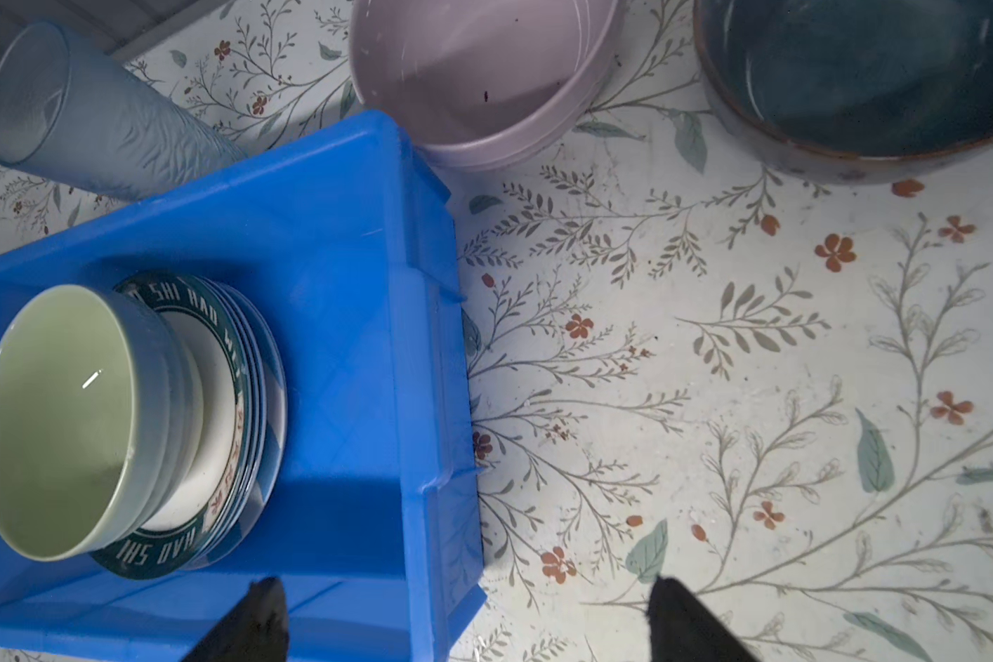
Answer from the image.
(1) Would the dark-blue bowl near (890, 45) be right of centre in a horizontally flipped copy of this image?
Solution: No.
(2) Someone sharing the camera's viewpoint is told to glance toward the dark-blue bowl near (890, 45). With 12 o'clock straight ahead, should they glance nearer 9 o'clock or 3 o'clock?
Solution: 3 o'clock.
